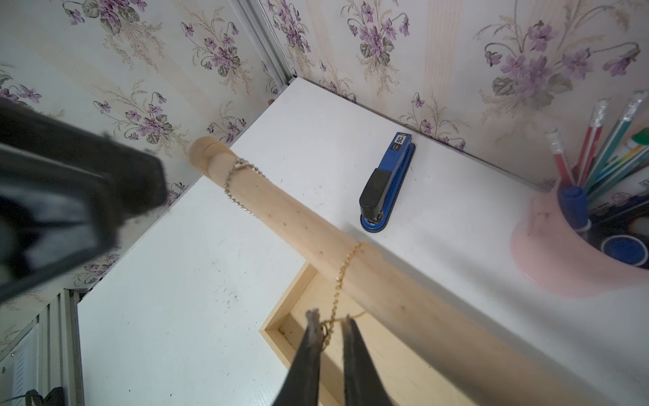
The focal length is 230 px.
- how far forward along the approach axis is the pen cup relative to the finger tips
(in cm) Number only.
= 9.9
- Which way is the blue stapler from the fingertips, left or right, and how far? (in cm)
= 6.9 to the right
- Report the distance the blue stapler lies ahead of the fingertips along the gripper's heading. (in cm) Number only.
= 21.6
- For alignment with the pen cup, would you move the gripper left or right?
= right
